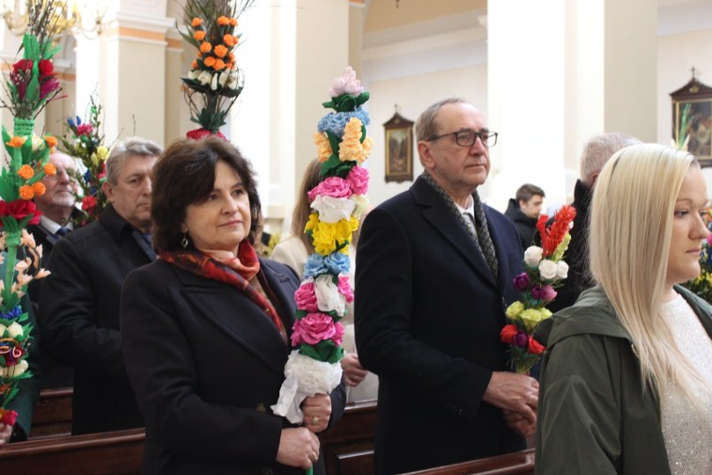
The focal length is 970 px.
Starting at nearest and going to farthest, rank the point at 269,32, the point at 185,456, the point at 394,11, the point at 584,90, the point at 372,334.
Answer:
the point at 185,456 → the point at 372,334 → the point at 584,90 → the point at 269,32 → the point at 394,11

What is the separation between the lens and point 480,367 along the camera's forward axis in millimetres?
2917

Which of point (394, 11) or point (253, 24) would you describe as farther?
point (394, 11)

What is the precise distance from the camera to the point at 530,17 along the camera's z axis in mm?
6812

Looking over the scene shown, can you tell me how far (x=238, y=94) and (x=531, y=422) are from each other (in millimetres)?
1778

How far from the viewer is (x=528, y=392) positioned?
2.94m

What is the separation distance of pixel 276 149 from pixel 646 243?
25.3 ft

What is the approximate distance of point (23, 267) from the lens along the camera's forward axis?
334cm

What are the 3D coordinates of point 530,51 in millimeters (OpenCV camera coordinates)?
(1228, -1315, 6821)

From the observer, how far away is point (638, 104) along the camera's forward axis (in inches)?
265

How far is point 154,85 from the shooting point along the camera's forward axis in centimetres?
1238

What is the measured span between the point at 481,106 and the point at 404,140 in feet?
5.92

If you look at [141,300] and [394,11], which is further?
[394,11]

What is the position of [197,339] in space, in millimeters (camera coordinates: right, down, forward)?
(-397, 255, 2424)

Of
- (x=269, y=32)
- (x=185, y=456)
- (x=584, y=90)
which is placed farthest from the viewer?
(x=269, y=32)

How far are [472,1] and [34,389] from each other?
13.0 meters

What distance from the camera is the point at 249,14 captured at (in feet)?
31.1

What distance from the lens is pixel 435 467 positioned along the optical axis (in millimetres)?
2829

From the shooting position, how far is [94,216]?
477 centimetres

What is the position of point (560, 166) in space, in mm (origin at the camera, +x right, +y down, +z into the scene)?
(1410, -487, 6678)

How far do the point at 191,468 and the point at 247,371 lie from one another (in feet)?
0.91

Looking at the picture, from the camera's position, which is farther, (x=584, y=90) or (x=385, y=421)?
(x=584, y=90)

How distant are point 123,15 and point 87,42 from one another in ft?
2.50
